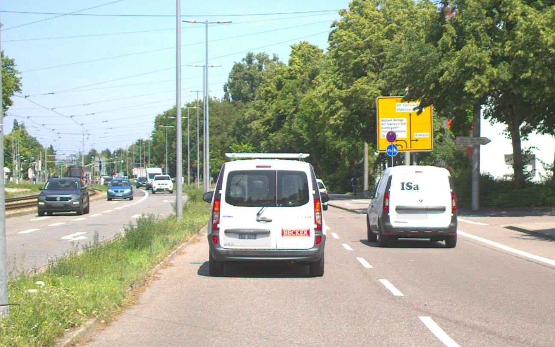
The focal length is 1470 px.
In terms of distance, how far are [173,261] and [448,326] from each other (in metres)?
9.91

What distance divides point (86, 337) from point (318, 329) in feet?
9.14

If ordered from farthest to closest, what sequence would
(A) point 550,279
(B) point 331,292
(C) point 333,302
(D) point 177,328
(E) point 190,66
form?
(E) point 190,66 → (A) point 550,279 → (B) point 331,292 → (C) point 333,302 → (D) point 177,328

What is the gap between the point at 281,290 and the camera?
1984 centimetres

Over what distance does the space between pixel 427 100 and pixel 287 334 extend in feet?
166

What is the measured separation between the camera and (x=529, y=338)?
1409 centimetres

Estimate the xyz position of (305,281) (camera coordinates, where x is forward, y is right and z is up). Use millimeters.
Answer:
(21587, 407, -1569)

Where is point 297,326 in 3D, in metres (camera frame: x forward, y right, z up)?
(15.05, 0.21, -1.56)

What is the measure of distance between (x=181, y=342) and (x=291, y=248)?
7.71m

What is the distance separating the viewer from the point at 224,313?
1641 centimetres

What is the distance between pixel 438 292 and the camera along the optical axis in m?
19.6

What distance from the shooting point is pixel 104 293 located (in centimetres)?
1636

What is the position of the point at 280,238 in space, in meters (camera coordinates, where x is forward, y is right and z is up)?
(21.17, 0.05, -0.94)

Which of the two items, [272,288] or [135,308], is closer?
[135,308]

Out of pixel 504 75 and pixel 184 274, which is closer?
pixel 184 274

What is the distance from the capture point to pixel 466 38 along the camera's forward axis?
5950cm

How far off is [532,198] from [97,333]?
163 feet

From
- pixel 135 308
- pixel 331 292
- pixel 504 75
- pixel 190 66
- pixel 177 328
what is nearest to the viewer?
pixel 177 328

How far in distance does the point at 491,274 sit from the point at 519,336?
9.40 m

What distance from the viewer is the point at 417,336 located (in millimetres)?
14188

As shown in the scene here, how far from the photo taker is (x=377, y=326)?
594 inches

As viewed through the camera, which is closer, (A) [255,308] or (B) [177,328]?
(B) [177,328]

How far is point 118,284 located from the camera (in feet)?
58.5
